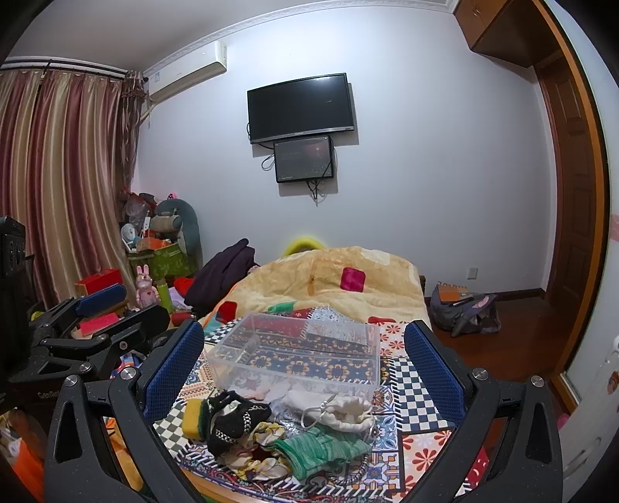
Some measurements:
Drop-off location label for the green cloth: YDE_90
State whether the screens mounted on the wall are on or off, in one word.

Off

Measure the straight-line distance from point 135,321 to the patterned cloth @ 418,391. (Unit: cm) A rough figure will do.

40

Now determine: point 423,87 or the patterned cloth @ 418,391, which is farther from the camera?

point 423,87

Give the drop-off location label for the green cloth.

The drop-off location label for the green cloth is YDE_90.

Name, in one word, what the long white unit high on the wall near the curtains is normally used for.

Cooling

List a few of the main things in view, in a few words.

Clear plastic box, clothes, wall screens, curtains, air conditioner, bag

